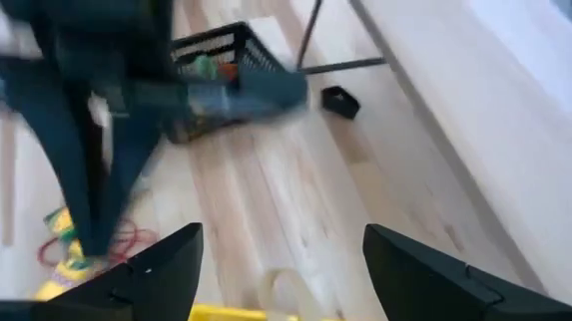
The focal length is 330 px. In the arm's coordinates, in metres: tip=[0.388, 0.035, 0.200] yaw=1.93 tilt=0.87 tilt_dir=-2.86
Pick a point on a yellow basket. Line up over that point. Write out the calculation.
Yellow basket: pixel (215, 320)
Spot straight below the gripper: (244, 314)
Gap right in the picture ≈ -0.026 m
Gap up in the picture ≈ -0.009 m
Picture right, in the arm's axes = (cos(yaw), sin(yaw)) = (cos(1.93), sin(1.93)) = (-0.352, 0.936)
Picture up, in the arm's axes = (-sin(yaw), cos(yaw)) = (-0.936, -0.352)
Move = gap right * picture right + gap up * picture up = -0.026 * (-0.352, 0.936) + (-0.009) * (-0.936, -0.352) = (0.018, -0.021) m
Goal = tip + move = (0.388, 0.035) + (0.018, -0.021) = (0.406, 0.014) m
Distance to move = sqrt(0.018^2 + (-0.021)^2) = 0.028 m
Lined up to begin with (within 0.02 m)? 0.028 >= 0.02, so no
